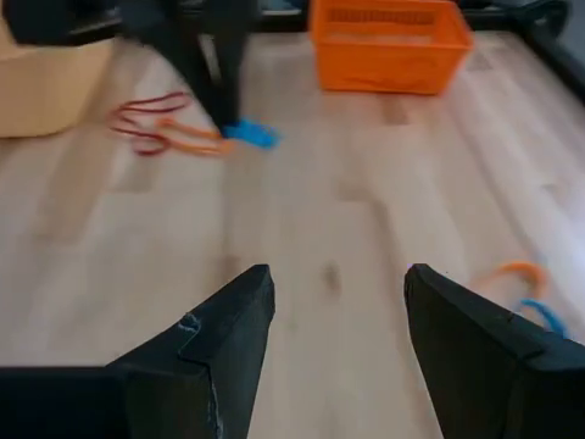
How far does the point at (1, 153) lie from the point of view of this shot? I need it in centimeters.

roughly 34.0cm

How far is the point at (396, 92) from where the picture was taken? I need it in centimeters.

roughly 39.7cm

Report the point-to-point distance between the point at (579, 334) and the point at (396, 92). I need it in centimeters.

roughly 26.8cm

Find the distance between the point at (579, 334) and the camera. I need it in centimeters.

roughly 22.6cm

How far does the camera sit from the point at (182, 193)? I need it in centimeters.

roughly 30.7cm

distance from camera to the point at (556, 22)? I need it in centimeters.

roughly 48.6cm

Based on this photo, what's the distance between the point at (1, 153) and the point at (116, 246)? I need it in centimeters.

roughly 16.0cm

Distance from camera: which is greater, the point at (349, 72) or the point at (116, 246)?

the point at (349, 72)

